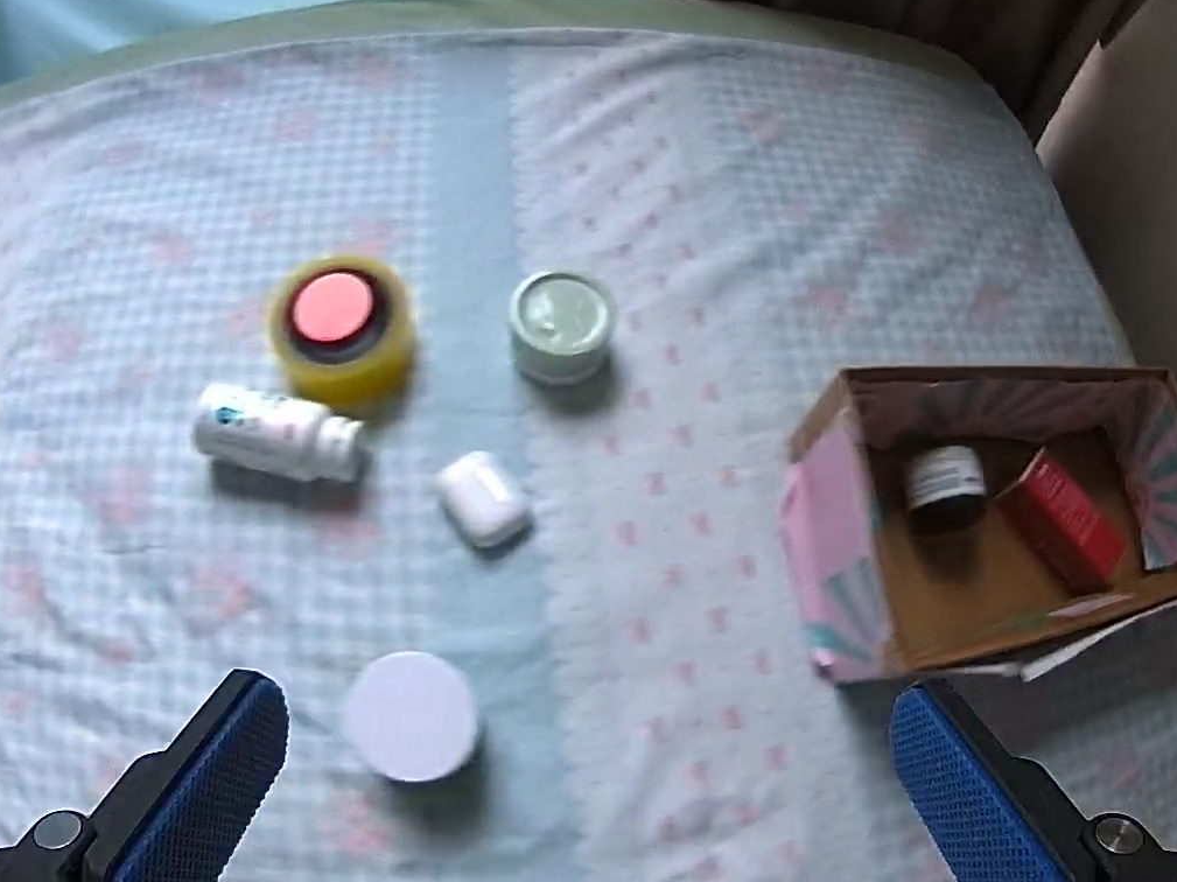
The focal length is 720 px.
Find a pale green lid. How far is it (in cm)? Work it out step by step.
Pixel: (562, 317)
Edges: (510, 327), (612, 327)
Apparent size = 612 - 510 = 102 px
Real size ≈ 6.5 cm
Depth = focal length * real size / apparent size = 720 * 6.5 / 102 = 45.9 cm
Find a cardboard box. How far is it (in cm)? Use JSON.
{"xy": [840, 481], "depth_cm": 37.7}
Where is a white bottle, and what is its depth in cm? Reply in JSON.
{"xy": [296, 439], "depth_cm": 41.0}
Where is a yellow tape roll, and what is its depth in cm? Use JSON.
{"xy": [335, 375], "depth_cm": 42.6}
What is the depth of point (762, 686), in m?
0.412
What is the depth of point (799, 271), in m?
0.520
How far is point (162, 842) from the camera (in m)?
0.067
